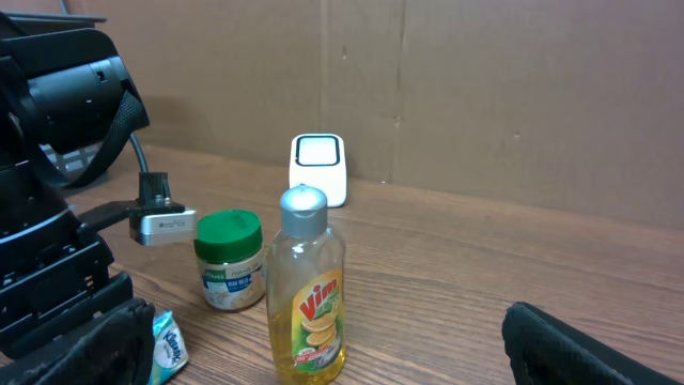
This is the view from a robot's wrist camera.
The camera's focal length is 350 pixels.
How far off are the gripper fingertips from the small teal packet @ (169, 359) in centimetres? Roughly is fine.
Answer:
Around 25 cm to the small teal packet @ (169, 359).
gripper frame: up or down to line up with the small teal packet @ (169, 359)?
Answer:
In gripper coordinates, pointing straight at the small teal packet @ (169, 359) requires the gripper to move down.
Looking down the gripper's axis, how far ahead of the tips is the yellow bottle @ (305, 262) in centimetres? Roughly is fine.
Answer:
That'd be 12 cm.
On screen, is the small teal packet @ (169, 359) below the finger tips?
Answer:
Yes.
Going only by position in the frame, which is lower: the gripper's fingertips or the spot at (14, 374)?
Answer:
The spot at (14, 374) is lower in the frame.
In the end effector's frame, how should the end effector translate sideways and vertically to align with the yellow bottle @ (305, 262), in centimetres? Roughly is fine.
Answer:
To center the yellow bottle @ (305, 262) on the tool axis, the gripper moves 2 cm left and 7 cm down.
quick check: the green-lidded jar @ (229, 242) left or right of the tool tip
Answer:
Left!
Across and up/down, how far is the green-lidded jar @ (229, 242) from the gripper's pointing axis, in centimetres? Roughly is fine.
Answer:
In the gripper frame, pointing the fingers straight at the green-lidded jar @ (229, 242) calls for a shift of 10 cm left and 10 cm down.
